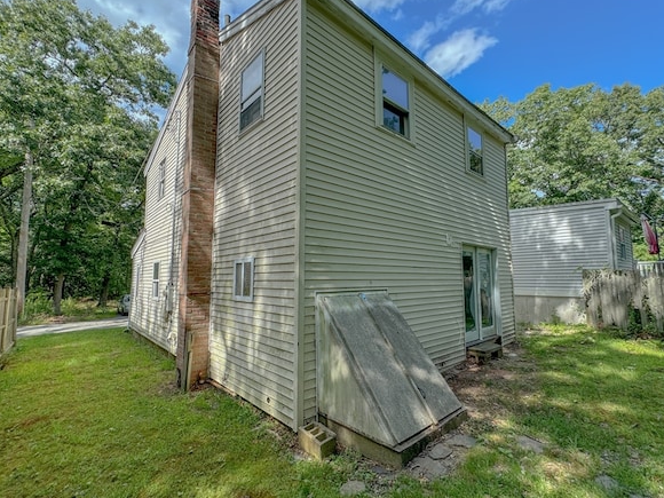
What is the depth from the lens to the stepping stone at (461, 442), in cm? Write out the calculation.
Edge pixels: (446, 440), (475, 445)
True size across the view ~ 34.5 cm
Apparent size = sqrt((475 - 446)**2 + (445 - 440)**2) = 29 px
Focal length ~ 300 px
Depth = focal length * true size / apparent size = 300 * 34.5 / 29 = 356.9 cm
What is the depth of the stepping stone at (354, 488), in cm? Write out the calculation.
Edge pixels: (339, 489), (366, 486)
True size across the view ~ 25.2 cm
Apparent size = sqrt((366 - 339)**2 + (489 - 486)**2) = 27 px
Depth = focal length * true size / apparent size = 300 * 25.2 / 27 = 280.0 cm
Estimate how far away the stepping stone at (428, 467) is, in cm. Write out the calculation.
Edge pixels: (414, 462), (447, 473)
True size across the view ~ 35.4 cm
Apparent size = sqrt((447 - 414)**2 + (473 - 462)**2) = 35 px
Depth = focal length * true size / apparent size = 300 * 35.4 / 35 = 303.4 cm
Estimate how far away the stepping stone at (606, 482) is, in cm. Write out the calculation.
Edge pixels: (597, 476), (617, 489)
True size across the view ~ 22.3 cm
Apparent size = sqrt((617 - 597)**2 + (489 - 476)**2) = 24 px
Depth = focal length * true size / apparent size = 300 * 22.3 / 24 = 278.8 cm
